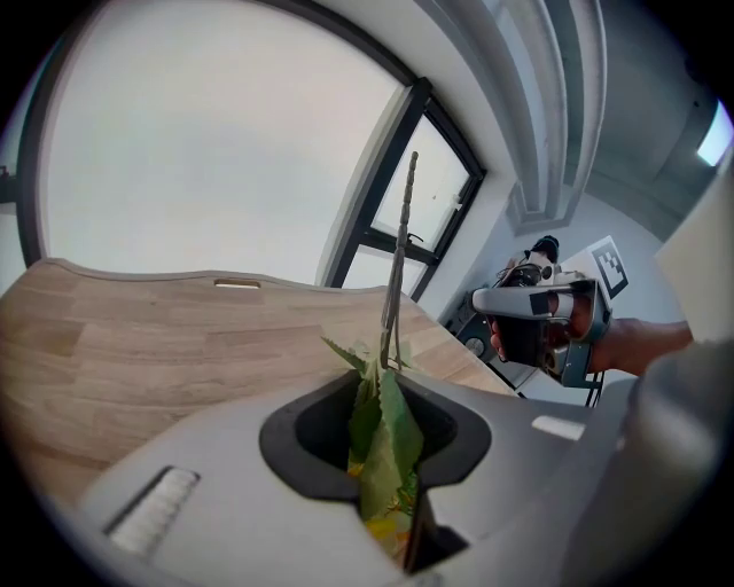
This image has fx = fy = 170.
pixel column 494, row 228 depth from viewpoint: 110 centimeters.
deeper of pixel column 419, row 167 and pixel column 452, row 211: Pixel column 452, row 211.
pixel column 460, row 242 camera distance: 125 centimeters.
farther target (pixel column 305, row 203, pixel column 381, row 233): Pixel column 381, row 233.
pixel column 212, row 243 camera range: 57 centimeters.
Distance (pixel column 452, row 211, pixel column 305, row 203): 110 centimeters.
